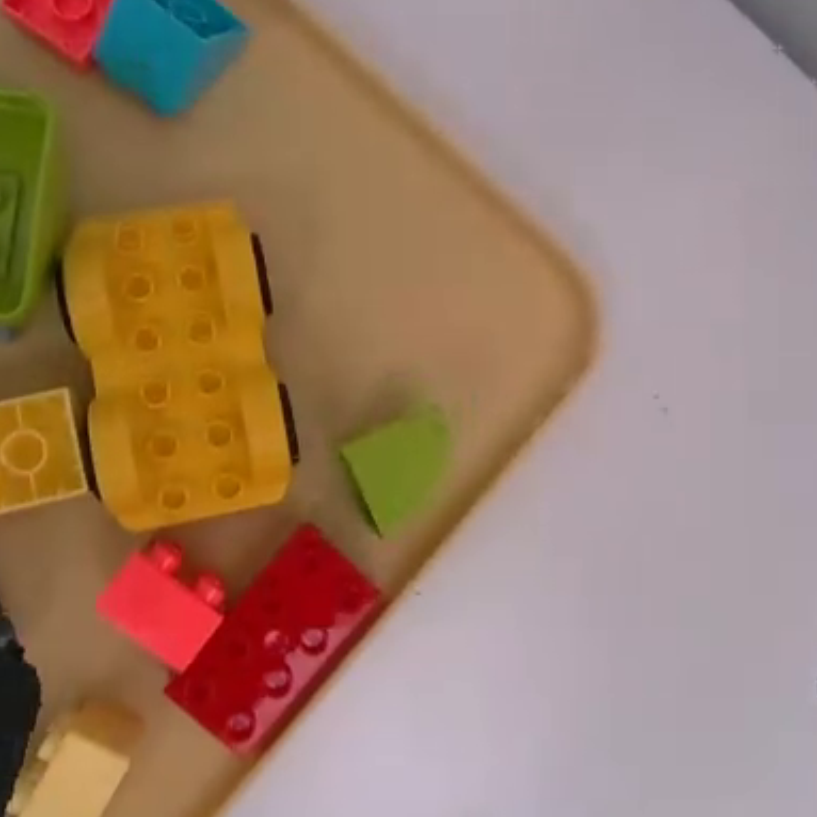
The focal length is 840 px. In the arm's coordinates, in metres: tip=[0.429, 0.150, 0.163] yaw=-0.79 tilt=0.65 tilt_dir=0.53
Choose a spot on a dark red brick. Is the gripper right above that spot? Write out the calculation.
Dark red brick: at (276, 638)
Where the gripper would land: (323, 565)
Gap right in the picture ≈ -0.013 m
Gap up in the picture ≈ -0.022 m
Picture right, in the arm's axes = (cos(yaw), sin(yaw)) = (cos(-0.79), sin(-0.79)) = (0.704, -0.710)
Picture up, in the arm's axes = (-sin(yaw), cos(yaw)) = (0.710, 0.704)
Move = gap right × picture right + gap up × picture up = -0.013 × (0.704, -0.710) + (-0.022) × (0.710, 0.704) = (-0.025, -0.006) m
New position = tip + move = (0.429, 0.150) + (-0.025, -0.006) = (0.404, 0.144) m
Distance to move = √((-0.025)² + (-0.006)²) = 0.026 m
Lined up (within 0.02 m)? 0.026 ≥ 0.02, so no
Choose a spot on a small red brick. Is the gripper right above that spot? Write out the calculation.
Small red brick: at (165, 602)
Where the gripper would land: (323, 565)
Gap right in the picture ≈ -0.045 m
Gap up in the picture ≈ -0.009 m
Picture right, in the arm's axes = (cos(yaw), sin(yaw)) = (cos(-0.79), sin(-0.79)) = (0.704, -0.710)
Picture up, in the arm's axes = (-sin(yaw), cos(yaw)) = (0.710, 0.704)
Move = gap right × picture right + gap up × picture up = -0.045 × (0.704, -0.710) + (-0.009) × (0.710, 0.704) = (-0.038, 0.026) m
New position = tip + move = (0.429, 0.150) + (-0.038, 0.026) = (0.391, 0.176) m
Distance to move = √((-0.038)² + 0.026²) = 0.046 m
Lined up (within 0.02 m)? 0.046 ≥ 0.02, so no
